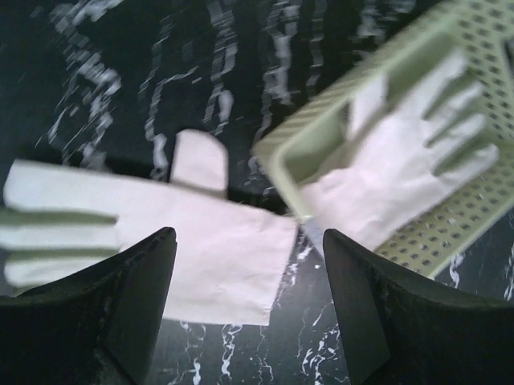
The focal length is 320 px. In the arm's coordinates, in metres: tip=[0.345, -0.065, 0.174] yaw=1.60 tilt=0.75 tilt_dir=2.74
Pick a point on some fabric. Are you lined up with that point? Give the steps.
Fabric: at (234, 249)
Where the gripper would land, going straight down: (190, 184)
Gap right in the picture ≈ 0.041 m
Gap up in the picture ≈ -0.068 m
Picture right, in the arm's axes = (cos(yaw), sin(yaw)) = (cos(1.60), sin(1.60)) = (-0.029, 1.000)
Picture up, in the arm's axes = (-sin(yaw), cos(yaw)) = (-1.000, -0.029)
Move = gap right · picture right + gap up · picture up = 0.041 · (-0.029, 1.000) + (-0.068) · (-1.000, -0.029) = (0.067, 0.043) m
New position = tip + move = (0.345, -0.065) + (0.067, 0.043) = (0.412, -0.022) m
Distance to move = √(0.067² + 0.043²) = 0.080 m
Lined up (within 0.02 m)? 0.080 ≥ 0.02, so no
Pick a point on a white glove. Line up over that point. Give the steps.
White glove: at (395, 176)
Where the gripper would land, going straight down: (190, 184)
Gap right in the picture ≈ 0.220 m
Gap up in the picture ≈ -0.001 m
Picture right, in the arm's axes = (cos(yaw), sin(yaw)) = (cos(1.60), sin(1.60)) = (-0.029, 1.000)
Picture up, in the arm's axes = (-sin(yaw), cos(yaw)) = (-1.000, -0.029)
Move = gap right · picture right + gap up · picture up = 0.220 · (-0.029, 1.000) + (-0.001) · (-1.000, -0.029) = (-0.005, 0.220) m
New position = tip + move = (0.345, -0.065) + (-0.005, 0.220) = (0.340, 0.155) m
Distance to move = √((-0.005)² + 0.220²) = 0.220 m
Already lined up (within 0.02 m)? 0.220 ≥ 0.02, so no
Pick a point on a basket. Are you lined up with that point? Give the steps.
Basket: at (479, 26)
Where the gripper would land, going straight down: (190, 184)
Gap right in the picture ≈ 0.300 m
Gap up in the picture ≈ 0.156 m
Picture right, in the arm's axes = (cos(yaw), sin(yaw)) = (cos(1.60), sin(1.60)) = (-0.029, 1.000)
Picture up, in the arm's axes = (-sin(yaw), cos(yaw)) = (-1.000, -0.029)
Move = gap right · picture right + gap up · picture up = 0.300 · (-0.029, 1.000) + 0.156 · (-1.000, -0.029) = (-0.165, 0.295) m
New position = tip + move = (0.345, -0.065) + (-0.165, 0.295) = (0.180, 0.230) m
Distance to move = √((-0.165)² + 0.295²) = 0.338 m
Lined up (within 0.02 m)? 0.338 ≥ 0.02, so no
